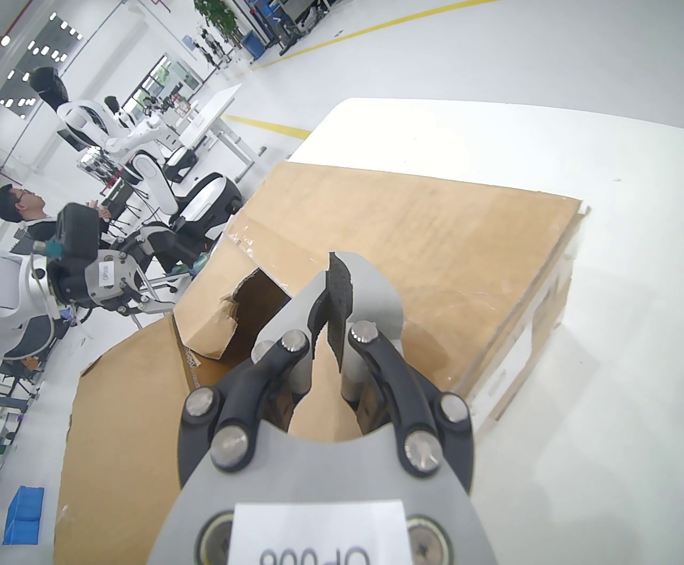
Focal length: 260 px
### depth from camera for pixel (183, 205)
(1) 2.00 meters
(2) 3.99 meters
(1) 2.00 meters

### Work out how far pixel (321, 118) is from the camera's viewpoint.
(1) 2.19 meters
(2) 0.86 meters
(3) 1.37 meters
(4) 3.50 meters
(1) 2.19 meters

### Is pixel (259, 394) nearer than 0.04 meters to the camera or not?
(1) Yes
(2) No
(2) No

